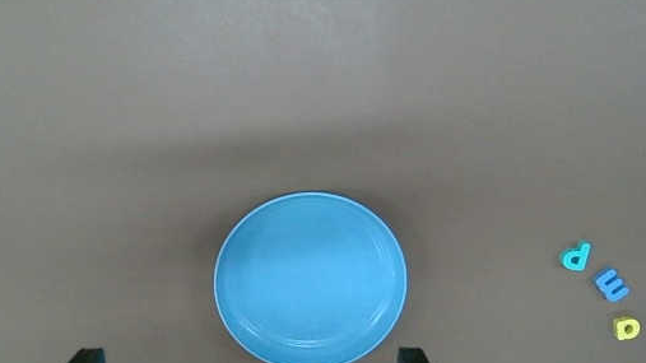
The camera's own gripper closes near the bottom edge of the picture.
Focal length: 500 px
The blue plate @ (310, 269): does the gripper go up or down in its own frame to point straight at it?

Down.

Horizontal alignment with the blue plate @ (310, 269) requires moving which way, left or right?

Right.

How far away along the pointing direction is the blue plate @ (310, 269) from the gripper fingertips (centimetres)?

35.2 centimetres.

